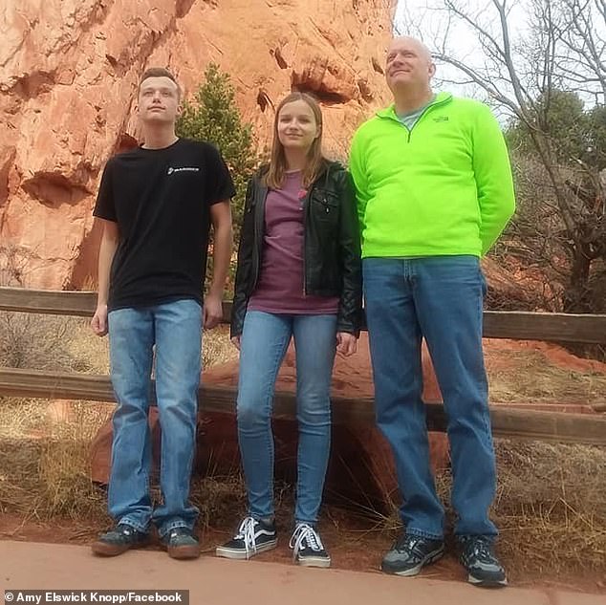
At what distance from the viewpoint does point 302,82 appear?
19.2 meters

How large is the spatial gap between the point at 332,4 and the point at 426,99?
1823 centimetres

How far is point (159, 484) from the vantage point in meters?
3.77

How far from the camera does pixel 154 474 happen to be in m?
3.84

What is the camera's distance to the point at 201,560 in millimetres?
3105

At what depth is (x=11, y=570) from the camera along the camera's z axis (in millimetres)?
2973

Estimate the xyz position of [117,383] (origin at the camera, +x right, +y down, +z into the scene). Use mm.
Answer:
(-814, 356, 3271)

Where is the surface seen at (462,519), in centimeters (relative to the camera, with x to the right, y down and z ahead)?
(64, 87, 301)

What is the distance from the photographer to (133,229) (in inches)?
131

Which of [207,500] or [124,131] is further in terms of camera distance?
[124,131]

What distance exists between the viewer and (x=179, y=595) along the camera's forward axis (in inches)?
108

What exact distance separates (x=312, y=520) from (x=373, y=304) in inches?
37.4

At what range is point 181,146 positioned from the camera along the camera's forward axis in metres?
3.39

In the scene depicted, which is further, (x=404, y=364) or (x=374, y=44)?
(x=374, y=44)

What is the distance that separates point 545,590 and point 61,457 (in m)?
2.42

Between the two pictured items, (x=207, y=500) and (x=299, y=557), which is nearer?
(x=299, y=557)

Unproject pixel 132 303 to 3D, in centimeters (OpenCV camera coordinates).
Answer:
(-74, 0, 326)

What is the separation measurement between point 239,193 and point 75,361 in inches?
240

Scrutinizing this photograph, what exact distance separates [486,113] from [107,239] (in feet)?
5.80

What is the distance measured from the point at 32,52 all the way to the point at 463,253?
1178 cm

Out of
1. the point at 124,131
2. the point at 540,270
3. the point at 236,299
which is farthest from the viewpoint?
the point at 124,131

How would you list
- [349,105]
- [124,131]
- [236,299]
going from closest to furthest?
[236,299], [124,131], [349,105]

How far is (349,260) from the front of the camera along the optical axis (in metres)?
3.17
